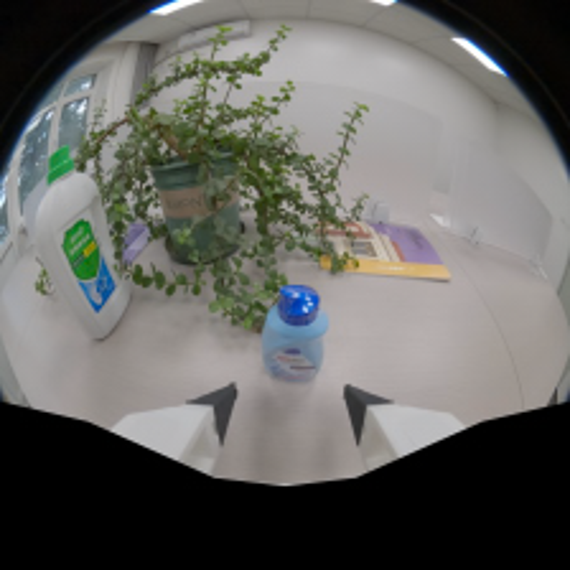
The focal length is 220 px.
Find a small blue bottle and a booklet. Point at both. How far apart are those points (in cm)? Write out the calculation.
Small blue bottle: at (293, 332), depth ≈ 14.7 cm
Booklet: at (377, 248), depth ≈ 38.9 cm
Gap across the image ≈ 19.7 cm
Depth gap = 38.9 - 14.7 = 24.2 cm
Distance = sqrt(gap across the image^2 + depth gap^2) = sqrt(19.7^2 + 24.2^2) = 31.2 cm
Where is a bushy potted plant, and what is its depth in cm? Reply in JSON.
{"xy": [209, 159], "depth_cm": 22.3}
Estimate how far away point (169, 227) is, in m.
0.31
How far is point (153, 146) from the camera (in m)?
0.25
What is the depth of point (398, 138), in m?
0.34
